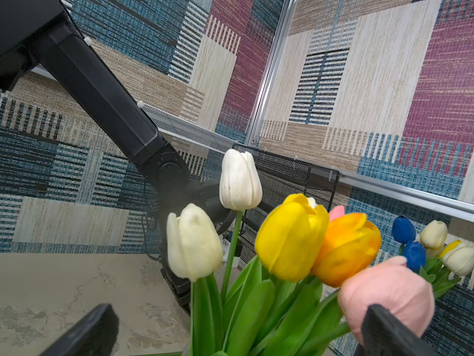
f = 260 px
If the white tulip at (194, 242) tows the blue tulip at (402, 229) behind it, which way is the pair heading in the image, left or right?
left
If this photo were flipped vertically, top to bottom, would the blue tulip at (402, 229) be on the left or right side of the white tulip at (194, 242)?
right
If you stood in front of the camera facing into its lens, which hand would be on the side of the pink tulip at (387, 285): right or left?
left
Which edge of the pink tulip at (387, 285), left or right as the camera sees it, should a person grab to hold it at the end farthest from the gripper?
right
